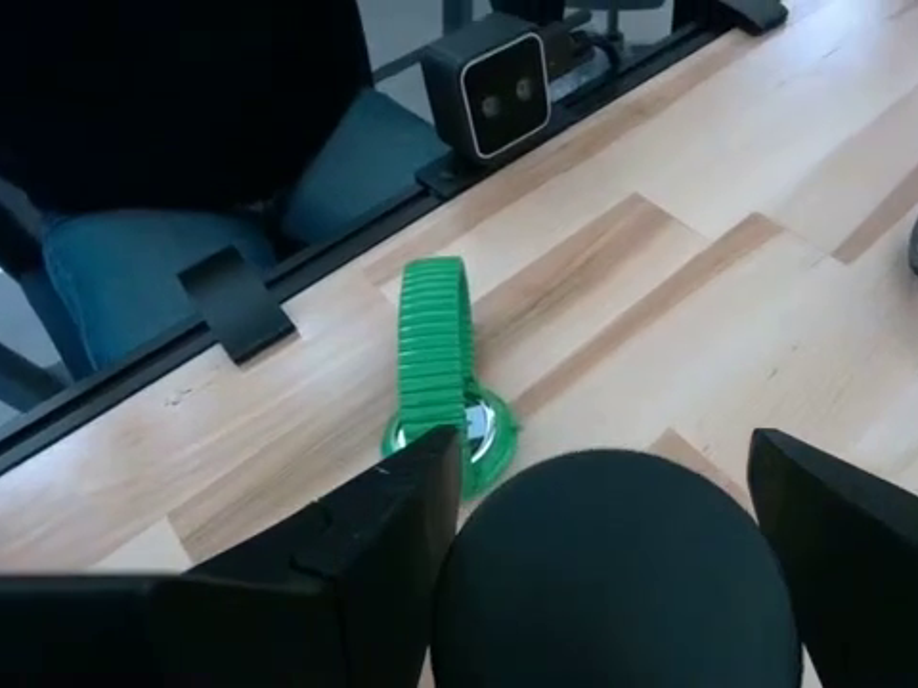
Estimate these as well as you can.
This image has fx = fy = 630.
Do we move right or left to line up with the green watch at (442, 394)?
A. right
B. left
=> B
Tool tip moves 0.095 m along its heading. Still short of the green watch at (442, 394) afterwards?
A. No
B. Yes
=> A
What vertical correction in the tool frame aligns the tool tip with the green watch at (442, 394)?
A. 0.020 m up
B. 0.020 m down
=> B
